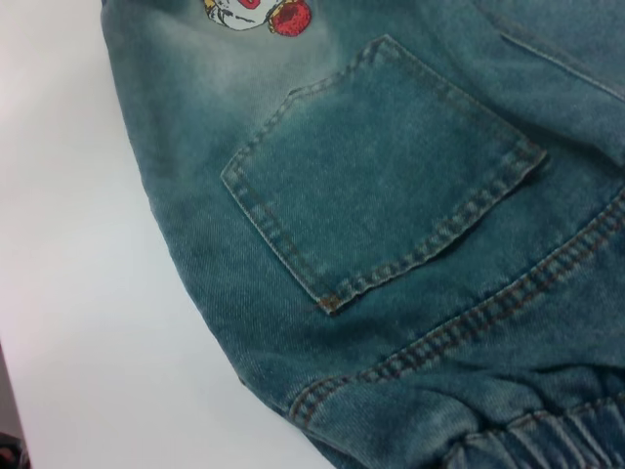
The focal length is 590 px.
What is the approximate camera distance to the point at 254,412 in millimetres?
246

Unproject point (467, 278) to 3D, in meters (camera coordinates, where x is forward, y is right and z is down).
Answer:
(0.248, 0.062, 0.018)

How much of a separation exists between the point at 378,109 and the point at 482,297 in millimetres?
116

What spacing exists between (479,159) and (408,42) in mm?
82

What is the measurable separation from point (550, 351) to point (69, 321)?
0.224 meters

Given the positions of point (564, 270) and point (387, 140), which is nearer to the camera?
point (564, 270)

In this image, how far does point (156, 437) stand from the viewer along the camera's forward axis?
0.829ft

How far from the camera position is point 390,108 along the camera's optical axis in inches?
11.91

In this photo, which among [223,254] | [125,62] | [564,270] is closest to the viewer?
[564,270]

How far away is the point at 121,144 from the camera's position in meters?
0.357

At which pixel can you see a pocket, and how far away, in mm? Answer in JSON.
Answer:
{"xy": [381, 176], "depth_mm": 288}

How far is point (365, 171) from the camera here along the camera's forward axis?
0.292 m

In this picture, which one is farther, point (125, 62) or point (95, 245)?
point (125, 62)

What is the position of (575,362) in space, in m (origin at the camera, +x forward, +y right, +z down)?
(0.223, 0.096, 0.048)

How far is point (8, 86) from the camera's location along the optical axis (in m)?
0.422

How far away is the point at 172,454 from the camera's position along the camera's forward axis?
0.810 feet

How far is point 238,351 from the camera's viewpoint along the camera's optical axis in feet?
0.856

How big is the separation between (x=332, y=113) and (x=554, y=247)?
134 millimetres

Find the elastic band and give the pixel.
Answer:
(547, 441)
